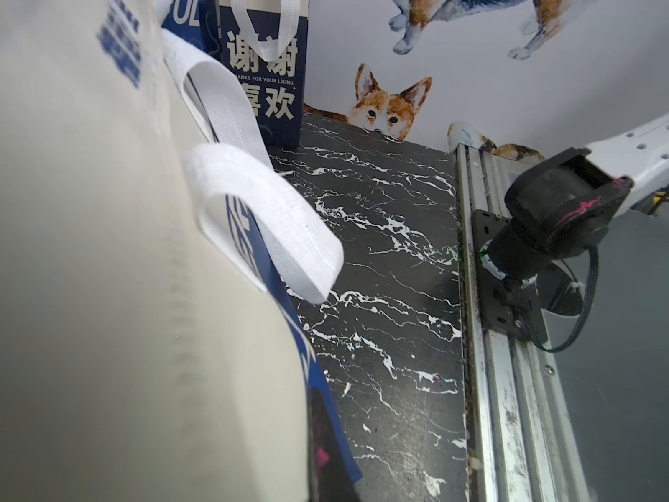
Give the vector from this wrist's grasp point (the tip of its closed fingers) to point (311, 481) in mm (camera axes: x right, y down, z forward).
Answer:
(4, -1, -34)

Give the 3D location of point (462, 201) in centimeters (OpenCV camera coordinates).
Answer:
(21.6, -8.1, 50.4)

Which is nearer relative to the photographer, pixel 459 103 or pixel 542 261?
pixel 542 261

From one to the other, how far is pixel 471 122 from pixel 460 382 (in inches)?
19.11

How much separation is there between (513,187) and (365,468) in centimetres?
30.3

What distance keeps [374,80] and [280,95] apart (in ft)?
0.798

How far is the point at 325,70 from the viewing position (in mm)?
580

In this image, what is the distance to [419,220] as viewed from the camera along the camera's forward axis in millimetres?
451

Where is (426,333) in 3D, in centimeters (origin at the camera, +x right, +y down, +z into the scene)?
(10.4, 8.8, 33.5)

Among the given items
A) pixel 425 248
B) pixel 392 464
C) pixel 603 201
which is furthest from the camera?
pixel 425 248

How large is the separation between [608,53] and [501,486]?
23.50 inches

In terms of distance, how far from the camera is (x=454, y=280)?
0.393m

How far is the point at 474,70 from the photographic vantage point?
0.529 m

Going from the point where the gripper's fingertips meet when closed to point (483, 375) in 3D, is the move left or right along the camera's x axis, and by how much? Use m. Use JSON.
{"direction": "right", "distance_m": 0.168}

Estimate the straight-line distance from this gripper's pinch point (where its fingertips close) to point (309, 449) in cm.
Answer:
2.7

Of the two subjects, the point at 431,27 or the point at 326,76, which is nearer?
the point at 431,27

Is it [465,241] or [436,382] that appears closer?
[436,382]

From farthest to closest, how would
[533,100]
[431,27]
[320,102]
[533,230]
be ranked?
[320,102]
[533,100]
[431,27]
[533,230]

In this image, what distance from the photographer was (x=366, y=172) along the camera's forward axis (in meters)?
0.497

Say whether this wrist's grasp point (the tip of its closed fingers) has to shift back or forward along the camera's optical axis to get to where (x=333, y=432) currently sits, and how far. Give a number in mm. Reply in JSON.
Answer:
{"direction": "back", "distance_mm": 22}

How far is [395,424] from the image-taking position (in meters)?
0.269

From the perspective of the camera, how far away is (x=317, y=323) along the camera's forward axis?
1.019ft

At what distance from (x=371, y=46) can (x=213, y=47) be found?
302 mm

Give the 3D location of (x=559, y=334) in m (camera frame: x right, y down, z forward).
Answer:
(0.273, 0.095, 0.374)

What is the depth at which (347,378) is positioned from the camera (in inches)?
11.17

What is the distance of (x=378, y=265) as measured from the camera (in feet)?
1.243

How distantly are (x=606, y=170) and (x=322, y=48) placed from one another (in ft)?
1.621
